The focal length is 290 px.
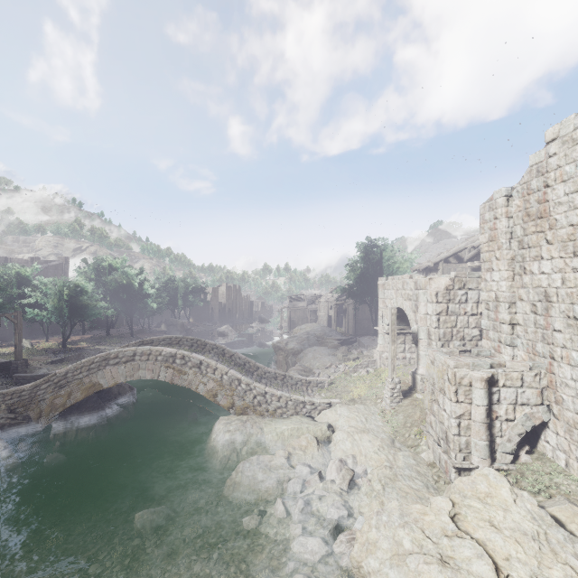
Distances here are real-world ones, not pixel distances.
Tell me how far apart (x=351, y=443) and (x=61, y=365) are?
89.5ft

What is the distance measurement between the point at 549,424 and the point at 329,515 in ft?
23.0

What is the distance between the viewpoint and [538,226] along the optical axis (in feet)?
28.7

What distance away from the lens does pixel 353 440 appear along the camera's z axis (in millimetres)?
11977

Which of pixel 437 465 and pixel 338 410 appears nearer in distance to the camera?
pixel 437 465

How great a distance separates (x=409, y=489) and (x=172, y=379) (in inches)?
461

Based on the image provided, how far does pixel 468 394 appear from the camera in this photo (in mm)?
8711

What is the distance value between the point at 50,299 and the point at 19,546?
87.5 ft

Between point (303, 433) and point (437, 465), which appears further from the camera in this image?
point (303, 433)

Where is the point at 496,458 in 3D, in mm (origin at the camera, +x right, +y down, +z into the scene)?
(6208, 5072, 8656)

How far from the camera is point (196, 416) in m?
17.9

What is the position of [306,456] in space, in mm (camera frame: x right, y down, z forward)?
(705, 6703, 11562)

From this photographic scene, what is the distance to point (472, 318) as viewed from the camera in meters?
14.3

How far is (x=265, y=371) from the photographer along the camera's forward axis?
62.6 feet

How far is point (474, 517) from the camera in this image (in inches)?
223

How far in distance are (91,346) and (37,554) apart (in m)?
31.2

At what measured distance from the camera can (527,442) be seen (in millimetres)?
9055

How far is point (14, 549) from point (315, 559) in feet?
30.8

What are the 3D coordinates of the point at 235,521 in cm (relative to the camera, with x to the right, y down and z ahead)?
(-174, 754, 937)

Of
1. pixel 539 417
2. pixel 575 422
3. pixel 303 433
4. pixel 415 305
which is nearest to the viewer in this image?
pixel 575 422

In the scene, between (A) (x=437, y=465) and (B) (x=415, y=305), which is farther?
(B) (x=415, y=305)

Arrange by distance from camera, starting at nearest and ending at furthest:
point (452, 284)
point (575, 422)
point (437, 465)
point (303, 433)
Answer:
point (575, 422), point (437, 465), point (303, 433), point (452, 284)

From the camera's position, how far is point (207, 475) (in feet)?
39.7
